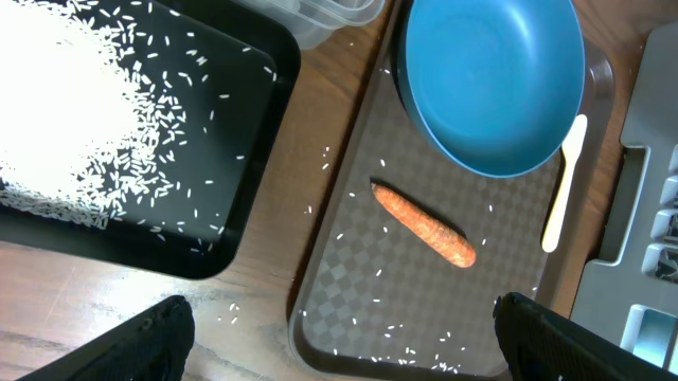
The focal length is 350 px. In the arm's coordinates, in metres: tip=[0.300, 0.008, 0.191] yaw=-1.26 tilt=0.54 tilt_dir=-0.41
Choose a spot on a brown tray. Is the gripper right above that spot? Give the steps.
Brown tray: pixel (436, 296)
Where the gripper would land: (249, 218)
Offset right in the image ≈ 0.184 m
Offset up in the image ≈ -0.087 m
Image right, in the arm's axes = (cos(yaw), sin(yaw)) = (cos(-1.26), sin(-1.26)) = (0.306, -0.952)
Image up, in the arm's axes = (-sin(yaw), cos(yaw)) = (0.952, 0.306)
Move = offset right × image right + offset up × image up = 0.184 × (0.306, -0.952) + (-0.087) × (0.952, 0.306) = (-0.027, -0.202) m
Target = tip + move = (0.300, 0.008) + (-0.027, -0.202) = (0.273, -0.194) m
Distance to move = √((-0.027)² + (-0.202)²) = 0.204 m
Lined up (within 0.02 m)? 0.204 ≥ 0.02, so no
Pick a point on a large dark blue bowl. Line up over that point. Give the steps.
Large dark blue bowl: pixel (491, 52)
Where the gripper would land: (249, 218)
Offset right in the image ≈ 0.237 m
Offset up in the image ≈ 0.162 m
Image right, in the arm's axes = (cos(yaw), sin(yaw)) = (cos(-1.26), sin(-1.26)) = (0.306, -0.952)
Image up, in the arm's axes = (-sin(yaw), cos(yaw)) = (0.952, 0.306)
Move = offset right × image right + offset up × image up = 0.237 × (0.306, -0.952) + 0.162 × (0.952, 0.306) = (0.227, -0.176) m
Target = tip + move = (0.300, 0.008) + (0.227, -0.176) = (0.527, -0.168) m
Distance to move = √(0.227² + (-0.176)²) = 0.287 m
Already lined up (within 0.02 m)? 0.287 ≥ 0.02, so no
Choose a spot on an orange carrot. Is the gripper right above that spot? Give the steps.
Orange carrot: pixel (429, 229)
Where the gripper would land: (249, 218)
Offset right in the image ≈ 0.164 m
Offset up in the image ≈ -0.014 m
Image right, in the arm's axes = (cos(yaw), sin(yaw)) = (cos(-1.26), sin(-1.26)) = (0.306, -0.952)
Image up, in the arm's axes = (-sin(yaw), cos(yaw)) = (0.952, 0.306)
Move = offset right × image right + offset up × image up = 0.164 × (0.306, -0.952) + (-0.014) × (0.952, 0.306) = (0.037, -0.160) m
Target = tip + move = (0.300, 0.008) + (0.037, -0.160) = (0.337, -0.152) m
Distance to move = √(0.037² + (-0.160)²) = 0.164 m
Lined up (within 0.02 m)? 0.164 ≥ 0.02, so no
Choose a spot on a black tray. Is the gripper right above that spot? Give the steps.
Black tray: pixel (229, 28)
Where the gripper would land: (249, 218)
Offset right in the image ≈ -0.016 m
Offset up in the image ≈ 0.145 m
Image right, in the arm's axes = (cos(yaw), sin(yaw)) = (cos(-1.26), sin(-1.26)) = (0.306, -0.952)
Image up, in the arm's axes = (-sin(yaw), cos(yaw)) = (0.952, 0.306)
Move = offset right × image right + offset up × image up = -0.016 × (0.306, -0.952) + 0.145 × (0.952, 0.306) = (0.133, 0.060) m
Target = tip + move = (0.300, 0.008) + (0.133, 0.060) = (0.433, 0.068) m
Distance to move = √(0.133² + 0.060²) = 0.146 m
Lined up (within 0.02 m)? 0.146 ≥ 0.02, so no
